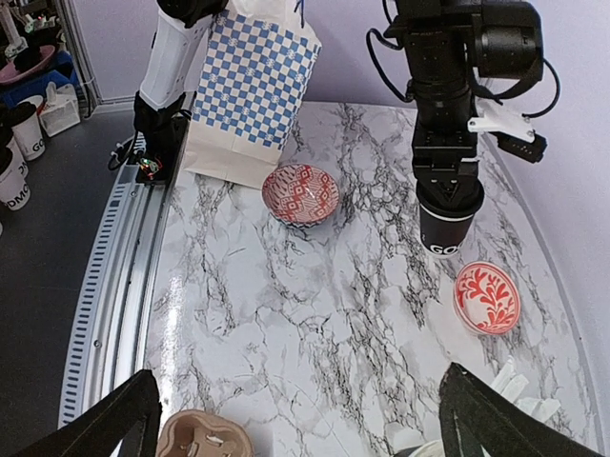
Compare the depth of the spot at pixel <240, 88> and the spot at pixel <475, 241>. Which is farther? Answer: the spot at pixel <475, 241>
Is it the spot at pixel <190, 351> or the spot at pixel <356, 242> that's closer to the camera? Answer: the spot at pixel <190, 351>
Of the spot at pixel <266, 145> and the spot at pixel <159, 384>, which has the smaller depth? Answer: the spot at pixel <159, 384>
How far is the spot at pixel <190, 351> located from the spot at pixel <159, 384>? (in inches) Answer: 2.4 inches
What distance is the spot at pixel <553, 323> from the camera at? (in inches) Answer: 17.3 inches
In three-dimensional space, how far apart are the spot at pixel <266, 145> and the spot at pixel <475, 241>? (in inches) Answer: 15.7 inches
